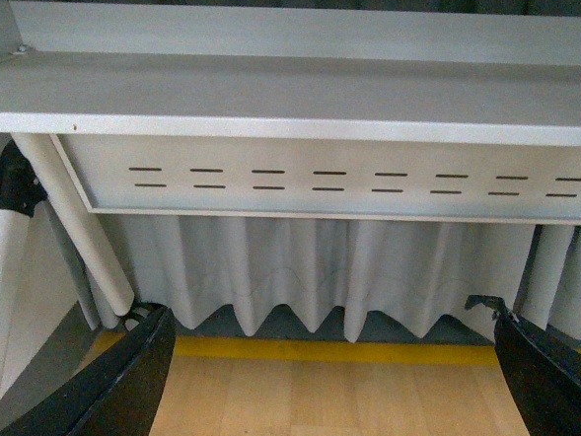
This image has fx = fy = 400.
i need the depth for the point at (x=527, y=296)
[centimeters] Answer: 74.9 cm
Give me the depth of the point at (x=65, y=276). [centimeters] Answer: 71.8 cm
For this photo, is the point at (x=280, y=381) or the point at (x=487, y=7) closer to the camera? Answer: the point at (x=487, y=7)
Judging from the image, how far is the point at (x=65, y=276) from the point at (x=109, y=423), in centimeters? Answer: 75.5 cm
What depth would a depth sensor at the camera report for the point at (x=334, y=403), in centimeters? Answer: 70.7 cm
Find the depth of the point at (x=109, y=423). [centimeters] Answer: 7.0 cm
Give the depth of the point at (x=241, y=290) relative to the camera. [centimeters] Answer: 75.3 cm
